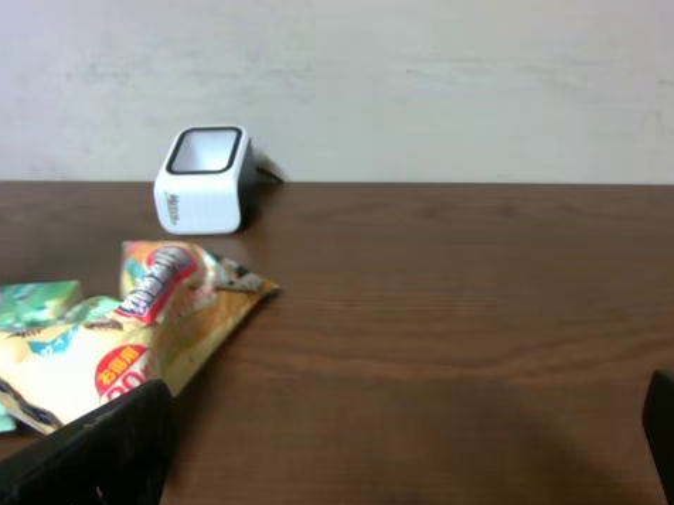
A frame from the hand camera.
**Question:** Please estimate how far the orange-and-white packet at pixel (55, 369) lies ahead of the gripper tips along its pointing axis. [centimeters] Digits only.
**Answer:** 10.8

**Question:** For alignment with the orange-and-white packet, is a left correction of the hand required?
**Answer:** Yes

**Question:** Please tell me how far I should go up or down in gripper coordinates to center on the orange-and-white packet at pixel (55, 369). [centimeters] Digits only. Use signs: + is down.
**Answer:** 7.6

